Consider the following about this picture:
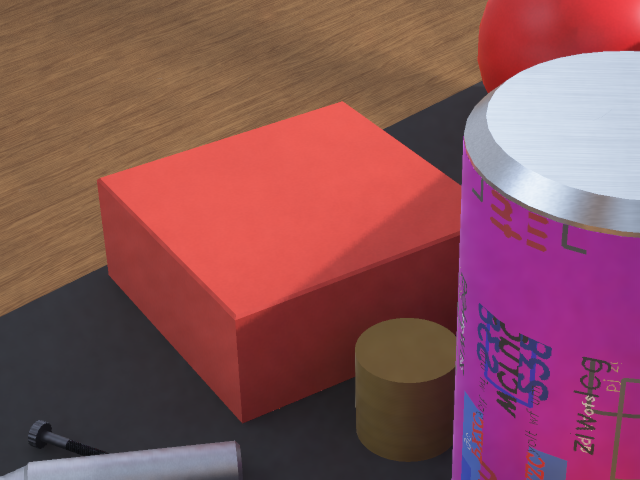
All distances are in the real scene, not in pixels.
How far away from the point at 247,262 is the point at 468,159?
0.424 feet

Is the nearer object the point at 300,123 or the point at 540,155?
the point at 540,155

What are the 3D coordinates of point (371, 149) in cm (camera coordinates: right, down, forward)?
(1.6, -2.7, 43.5)

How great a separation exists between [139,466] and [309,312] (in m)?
0.060

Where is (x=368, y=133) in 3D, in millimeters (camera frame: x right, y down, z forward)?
(15, -33, 444)

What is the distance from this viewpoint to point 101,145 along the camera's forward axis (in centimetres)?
212.7

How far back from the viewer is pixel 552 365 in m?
0.265

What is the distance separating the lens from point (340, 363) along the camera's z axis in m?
0.394

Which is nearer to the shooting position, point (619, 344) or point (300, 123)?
point (619, 344)

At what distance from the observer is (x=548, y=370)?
266 millimetres

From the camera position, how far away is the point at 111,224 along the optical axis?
427mm

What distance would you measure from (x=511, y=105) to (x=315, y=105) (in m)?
1.950

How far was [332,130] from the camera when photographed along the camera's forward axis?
1.463 feet

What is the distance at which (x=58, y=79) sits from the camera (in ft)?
7.581

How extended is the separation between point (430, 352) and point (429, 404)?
0.014 m

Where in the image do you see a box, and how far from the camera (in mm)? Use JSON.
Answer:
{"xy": [284, 251], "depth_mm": 390}

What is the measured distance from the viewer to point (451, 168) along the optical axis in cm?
49.5

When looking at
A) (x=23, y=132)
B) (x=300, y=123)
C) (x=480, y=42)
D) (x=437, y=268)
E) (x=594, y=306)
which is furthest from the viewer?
(x=23, y=132)
